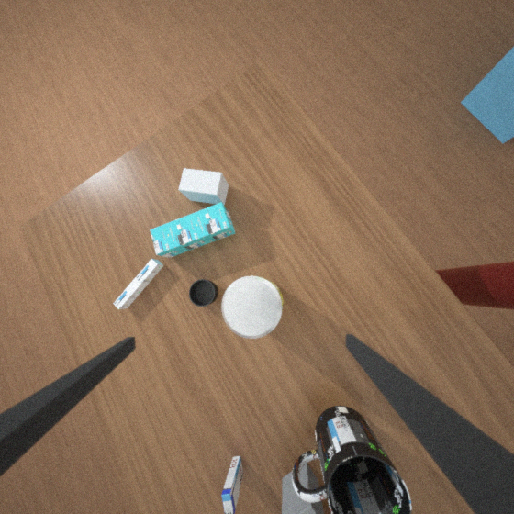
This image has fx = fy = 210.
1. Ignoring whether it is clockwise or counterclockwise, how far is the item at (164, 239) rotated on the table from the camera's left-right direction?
roughly 19 degrees
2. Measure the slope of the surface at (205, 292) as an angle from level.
roughly 0 degrees
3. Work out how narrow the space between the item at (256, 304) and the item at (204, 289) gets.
roughly 3.8 cm
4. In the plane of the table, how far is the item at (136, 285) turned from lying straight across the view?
roughly 49 degrees
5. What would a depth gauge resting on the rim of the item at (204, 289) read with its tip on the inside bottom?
roughly 2.1 cm
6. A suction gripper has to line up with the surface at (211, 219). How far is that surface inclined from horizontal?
roughly 0 degrees
